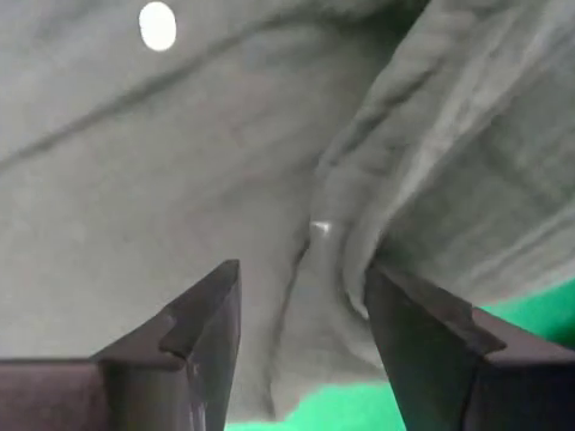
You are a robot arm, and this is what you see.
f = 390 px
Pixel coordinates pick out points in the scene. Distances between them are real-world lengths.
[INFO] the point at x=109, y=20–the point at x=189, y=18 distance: 1.1 in
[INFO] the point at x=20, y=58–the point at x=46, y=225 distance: 2.6 in
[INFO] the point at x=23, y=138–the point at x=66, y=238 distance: 1.7 in
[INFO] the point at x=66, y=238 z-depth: 6.3 in
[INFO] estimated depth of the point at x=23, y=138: 5.6 in
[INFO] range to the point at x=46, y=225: 6.2 in
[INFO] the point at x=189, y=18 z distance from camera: 5.2 in
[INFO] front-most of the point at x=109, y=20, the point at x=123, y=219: the point at x=109, y=20
